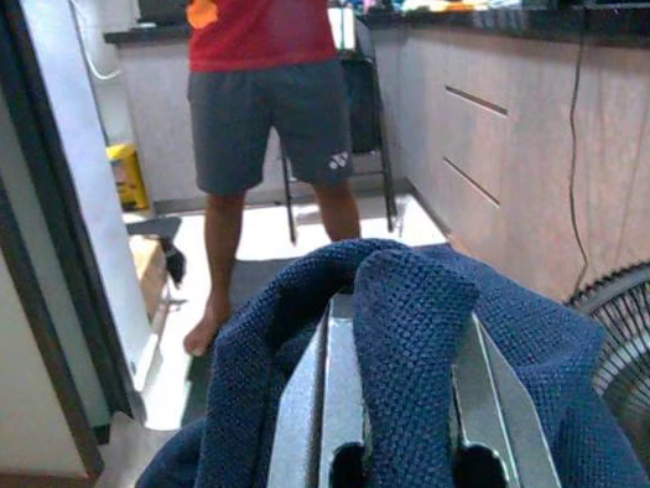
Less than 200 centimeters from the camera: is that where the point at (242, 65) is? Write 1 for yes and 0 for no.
1
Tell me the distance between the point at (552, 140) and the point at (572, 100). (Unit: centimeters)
approx 11.3 centimeters
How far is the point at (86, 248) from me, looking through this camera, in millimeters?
956 millimeters from the camera.
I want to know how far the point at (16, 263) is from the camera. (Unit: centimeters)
Its depth is about 78.9 centimeters.
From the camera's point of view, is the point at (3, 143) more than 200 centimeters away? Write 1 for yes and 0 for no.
0
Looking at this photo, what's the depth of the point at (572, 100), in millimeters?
I'd say 968 millimeters.
